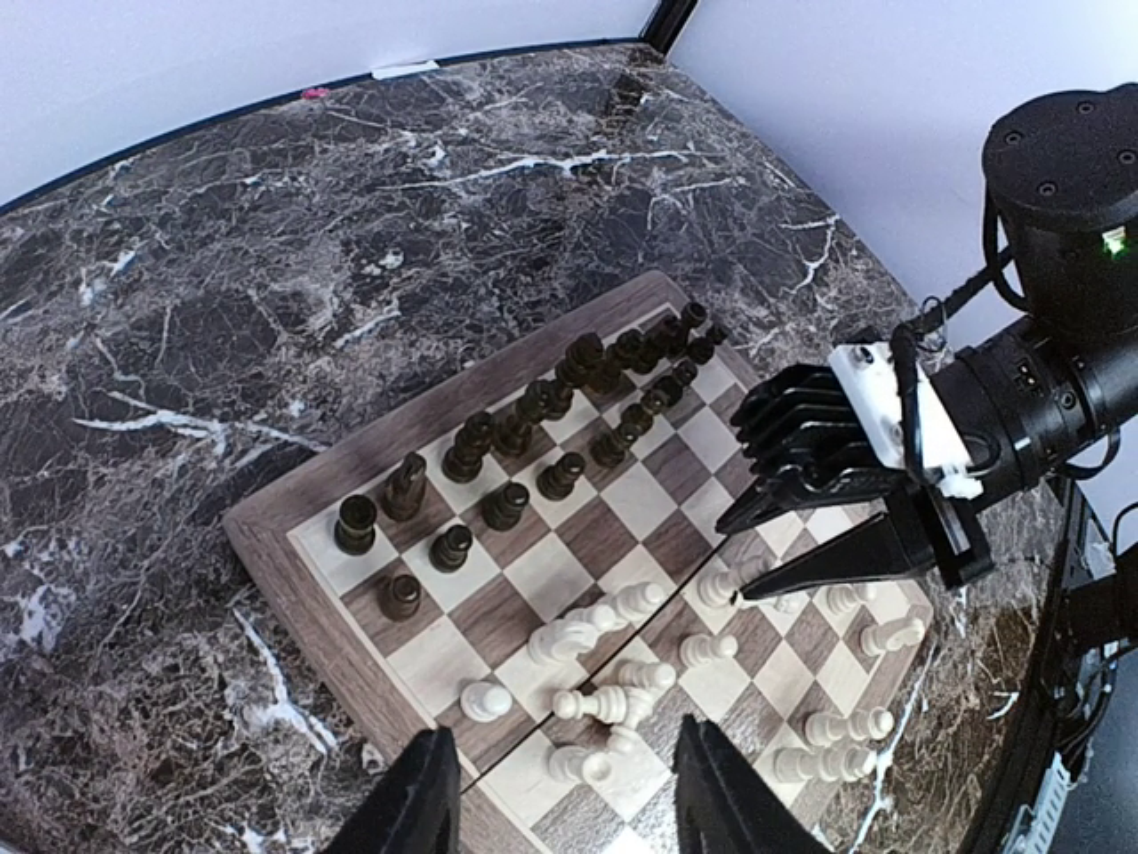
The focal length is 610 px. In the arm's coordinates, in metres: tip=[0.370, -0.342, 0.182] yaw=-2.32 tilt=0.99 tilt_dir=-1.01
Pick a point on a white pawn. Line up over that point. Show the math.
White pawn: pixel (701, 648)
Spot straight below the gripper: (421, 747)
Gap right in the picture ≈ 0.114 m
Gap up in the picture ≈ 0.043 m
Picture right, in the arm's axes = (cos(yaw), sin(yaw)) = (cos(-2.32), sin(-2.32)) = (-0.681, -0.732)
Picture up, in the arm's axes = (-sin(yaw), cos(yaw)) = (0.732, -0.681)
Move = gap right · picture right + gap up · picture up = 0.114 · (-0.681, -0.732) + 0.043 · (0.732, -0.681) = (-0.046, -0.113) m
Goal = tip + move = (0.370, -0.342) + (-0.046, -0.113) = (0.324, -0.455) m
Length of the move = √((-0.046)² + (-0.113)²) = 0.122 m
Already lined up (within 0.02 m)? 0.122 ≥ 0.02, so no
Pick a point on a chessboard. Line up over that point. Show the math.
Chessboard: pixel (633, 523)
Spot straight below the gripper: (421, 747)
Gap right in the picture ≈ 0.089 m
Gap up in the picture ≈ 0.103 m
Picture right, in the arm's axes = (cos(yaw), sin(yaw)) = (cos(-2.32), sin(-2.32)) = (-0.681, -0.732)
Picture up, in the arm's axes = (-sin(yaw), cos(yaw)) = (0.732, -0.681)
Move = gap right · picture right + gap up · picture up = 0.089 · (-0.681, -0.732) + 0.103 · (0.732, -0.681) = (0.015, -0.135) m
Goal = tip + move = (0.370, -0.342) + (0.015, -0.135) = (0.385, -0.477) m
Length of the move = √(0.015² + (-0.135)²) = 0.136 m
Already lined up (within 0.02 m)? 0.136 ≥ 0.02, so no
